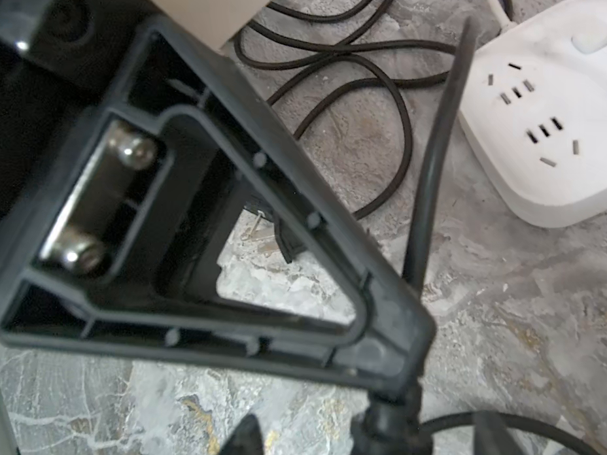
From the lens, the point at (71,191) is about nine centimetres away.
The point at (568,55) lies at roughly nineteen centimetres from the camera.
The distance between the lens and the point at (30,14) is seven centimetres.
The point at (17,9) is at a depth of eight centimetres.
When the point at (365,438) and the point at (578,93) are compared by distance to the camera, the closer is the point at (365,438).
As far as I can tell, the point at (31,118) is nine centimetres from the camera.
